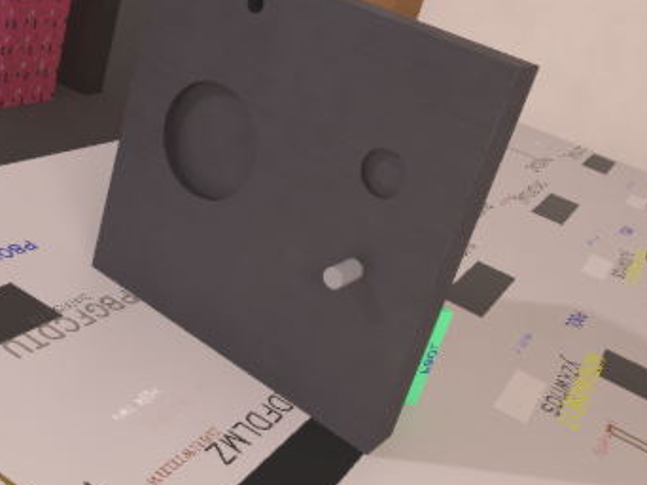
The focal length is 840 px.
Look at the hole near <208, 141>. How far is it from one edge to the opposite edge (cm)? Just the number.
5.3
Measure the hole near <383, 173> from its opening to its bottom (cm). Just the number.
0.4
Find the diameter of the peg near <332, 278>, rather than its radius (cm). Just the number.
0.9
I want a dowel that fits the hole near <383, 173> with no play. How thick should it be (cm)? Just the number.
1.9
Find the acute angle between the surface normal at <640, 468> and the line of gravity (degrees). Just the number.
0
